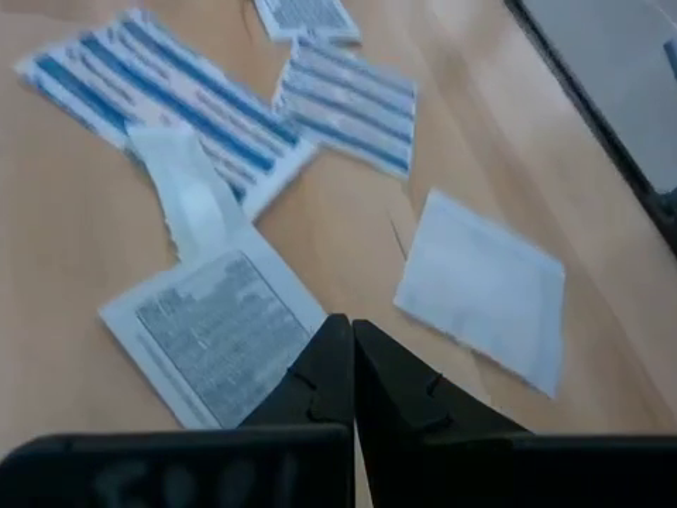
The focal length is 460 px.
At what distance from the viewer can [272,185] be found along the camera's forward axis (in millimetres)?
153

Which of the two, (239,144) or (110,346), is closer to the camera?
(110,346)

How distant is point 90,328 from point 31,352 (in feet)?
0.044

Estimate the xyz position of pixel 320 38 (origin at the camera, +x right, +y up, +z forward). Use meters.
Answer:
(-0.008, 0.097, 0.206)

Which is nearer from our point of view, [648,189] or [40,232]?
[40,232]

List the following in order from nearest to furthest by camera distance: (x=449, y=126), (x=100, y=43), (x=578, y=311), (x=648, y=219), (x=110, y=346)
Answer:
(x=110, y=346), (x=100, y=43), (x=578, y=311), (x=449, y=126), (x=648, y=219)

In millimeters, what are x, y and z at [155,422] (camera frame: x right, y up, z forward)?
(-43, -40, 105)

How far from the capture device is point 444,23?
25.8 cm

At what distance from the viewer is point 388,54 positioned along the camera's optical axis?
221 millimetres

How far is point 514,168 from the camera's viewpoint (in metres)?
0.212

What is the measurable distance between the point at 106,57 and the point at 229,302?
0.100 metres

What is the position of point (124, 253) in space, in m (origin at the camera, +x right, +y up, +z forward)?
(-0.059, 0.000, 0.122)

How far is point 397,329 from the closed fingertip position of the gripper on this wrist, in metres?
0.037

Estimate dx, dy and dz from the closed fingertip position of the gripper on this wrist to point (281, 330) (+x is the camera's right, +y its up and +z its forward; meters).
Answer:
(-0.020, -0.002, 0.018)

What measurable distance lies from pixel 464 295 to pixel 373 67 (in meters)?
0.115

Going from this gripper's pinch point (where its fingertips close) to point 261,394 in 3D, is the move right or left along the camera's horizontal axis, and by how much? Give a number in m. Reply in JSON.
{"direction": "left", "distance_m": 0.024}

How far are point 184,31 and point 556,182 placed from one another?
0.176 metres

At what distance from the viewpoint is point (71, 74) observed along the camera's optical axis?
0.473 ft

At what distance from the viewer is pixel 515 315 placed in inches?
6.53

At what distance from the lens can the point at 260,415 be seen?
0.062 meters

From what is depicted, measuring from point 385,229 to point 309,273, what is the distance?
0.119 ft

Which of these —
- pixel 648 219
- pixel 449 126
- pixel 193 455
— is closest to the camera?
pixel 193 455

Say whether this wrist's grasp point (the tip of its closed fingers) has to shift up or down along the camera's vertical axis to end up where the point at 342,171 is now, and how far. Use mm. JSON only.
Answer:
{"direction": "up", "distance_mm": 50}

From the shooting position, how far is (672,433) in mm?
171

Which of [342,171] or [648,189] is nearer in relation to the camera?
[342,171]

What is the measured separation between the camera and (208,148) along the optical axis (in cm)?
15.0

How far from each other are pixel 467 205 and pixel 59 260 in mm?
145
